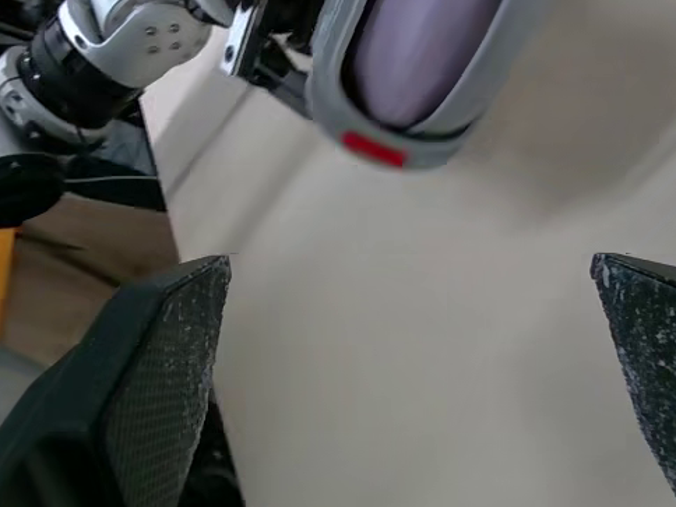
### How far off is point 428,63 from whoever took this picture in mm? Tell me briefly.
About 124 mm.

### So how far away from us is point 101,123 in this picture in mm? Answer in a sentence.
The depth is 326 mm.

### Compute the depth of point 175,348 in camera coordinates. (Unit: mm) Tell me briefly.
Around 75 mm.

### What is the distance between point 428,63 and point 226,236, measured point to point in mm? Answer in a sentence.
It's about 226 mm.

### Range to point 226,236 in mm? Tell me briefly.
Roughly 330 mm from the viewpoint.

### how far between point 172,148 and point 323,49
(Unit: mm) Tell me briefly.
~323 mm

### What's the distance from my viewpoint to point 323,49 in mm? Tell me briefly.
Somewhere near 129 mm.

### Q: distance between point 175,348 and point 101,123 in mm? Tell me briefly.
291 mm

